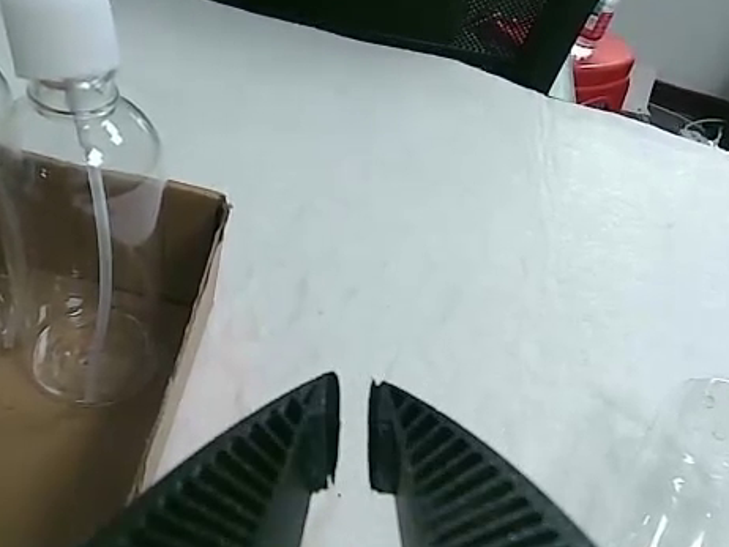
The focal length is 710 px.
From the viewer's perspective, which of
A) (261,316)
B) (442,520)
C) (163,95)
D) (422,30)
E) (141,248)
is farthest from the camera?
(422,30)

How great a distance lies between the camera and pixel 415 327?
0.278 meters

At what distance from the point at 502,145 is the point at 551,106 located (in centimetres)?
6.7

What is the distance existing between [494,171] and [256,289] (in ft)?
0.518

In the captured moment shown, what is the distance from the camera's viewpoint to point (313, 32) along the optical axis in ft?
1.426

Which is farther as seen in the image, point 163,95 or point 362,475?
point 163,95

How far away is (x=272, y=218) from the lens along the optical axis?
0.305 m

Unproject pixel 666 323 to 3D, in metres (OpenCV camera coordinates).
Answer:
(0.134, 0.022, 0.312)

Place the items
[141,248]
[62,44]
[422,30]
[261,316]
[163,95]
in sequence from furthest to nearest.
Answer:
[422,30] → [163,95] → [261,316] → [141,248] → [62,44]

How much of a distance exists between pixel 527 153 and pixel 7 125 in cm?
28.2

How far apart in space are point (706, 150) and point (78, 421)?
393mm

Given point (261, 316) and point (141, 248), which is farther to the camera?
point (261, 316)

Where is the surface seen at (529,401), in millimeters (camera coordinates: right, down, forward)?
(62, 48, 264)

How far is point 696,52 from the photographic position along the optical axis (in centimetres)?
199.8

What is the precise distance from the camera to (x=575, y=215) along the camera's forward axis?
0.358m

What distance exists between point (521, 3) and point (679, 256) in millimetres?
287

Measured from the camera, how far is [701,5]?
1.905 meters

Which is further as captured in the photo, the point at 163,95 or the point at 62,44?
the point at 163,95

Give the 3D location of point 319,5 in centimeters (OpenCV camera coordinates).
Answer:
(-3.6, -21.3, 57.2)

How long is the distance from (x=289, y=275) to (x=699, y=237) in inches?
8.79

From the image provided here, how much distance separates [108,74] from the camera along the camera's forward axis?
158mm

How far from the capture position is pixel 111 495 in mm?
204

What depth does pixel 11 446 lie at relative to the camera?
20.8 cm
